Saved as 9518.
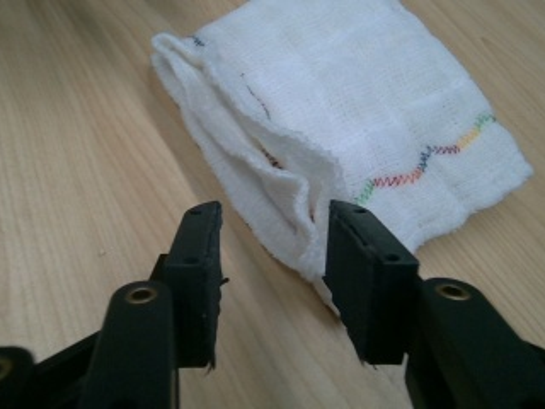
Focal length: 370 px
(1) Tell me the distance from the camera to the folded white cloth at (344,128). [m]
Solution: Roughly 0.163 m.
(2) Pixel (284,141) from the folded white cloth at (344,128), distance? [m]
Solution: Looks like 0.036 m.
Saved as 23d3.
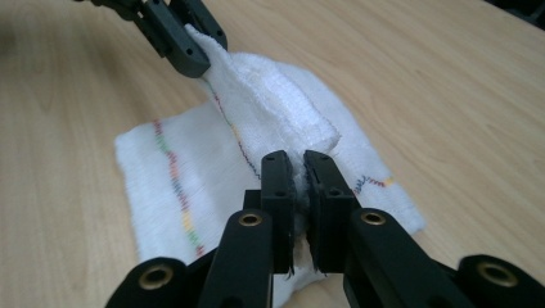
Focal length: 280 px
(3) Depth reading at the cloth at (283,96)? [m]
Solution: Close to 0.122 m.
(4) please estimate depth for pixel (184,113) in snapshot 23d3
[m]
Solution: 0.213 m, roughly.
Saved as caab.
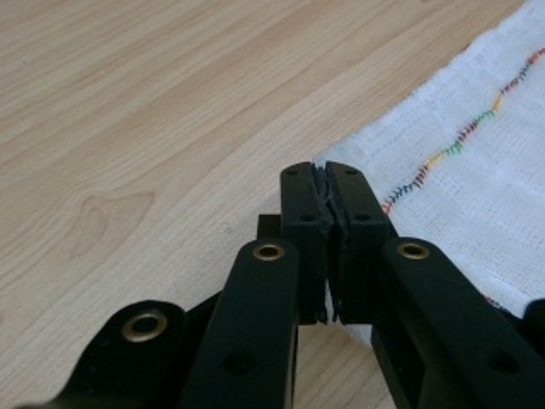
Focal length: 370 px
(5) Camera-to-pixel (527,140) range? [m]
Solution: Estimated at 0.155 m.
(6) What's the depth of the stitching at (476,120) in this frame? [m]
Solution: 0.161 m.
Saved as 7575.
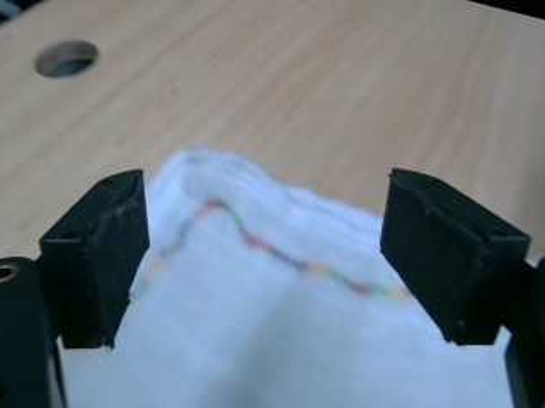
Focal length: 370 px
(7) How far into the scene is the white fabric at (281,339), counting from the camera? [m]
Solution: The camera is 0.168 m from the white fabric at (281,339).
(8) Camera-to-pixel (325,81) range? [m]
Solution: Close to 0.274 m.
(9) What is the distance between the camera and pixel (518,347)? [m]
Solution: I'd say 0.072 m.
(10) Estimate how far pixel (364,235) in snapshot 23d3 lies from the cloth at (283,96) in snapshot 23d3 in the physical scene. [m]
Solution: Close to 0.076 m.
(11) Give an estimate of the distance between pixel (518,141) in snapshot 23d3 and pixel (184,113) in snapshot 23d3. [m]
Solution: Just about 0.258 m.
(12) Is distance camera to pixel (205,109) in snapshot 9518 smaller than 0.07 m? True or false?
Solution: false
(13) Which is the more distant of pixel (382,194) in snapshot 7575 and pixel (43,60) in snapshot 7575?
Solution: That's pixel (43,60) in snapshot 7575.
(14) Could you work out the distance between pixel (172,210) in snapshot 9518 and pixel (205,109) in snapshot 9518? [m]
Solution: Roughly 0.046 m.
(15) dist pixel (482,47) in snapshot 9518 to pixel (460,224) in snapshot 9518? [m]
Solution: Roughly 0.143 m.
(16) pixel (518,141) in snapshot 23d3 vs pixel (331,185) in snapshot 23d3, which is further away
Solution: Pixel (518,141) in snapshot 23d3 is the more distant one.
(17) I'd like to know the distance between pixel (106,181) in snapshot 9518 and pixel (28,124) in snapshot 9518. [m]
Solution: About 0.047 m apart.
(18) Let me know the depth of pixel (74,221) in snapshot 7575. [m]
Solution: About 0.072 m from the camera.
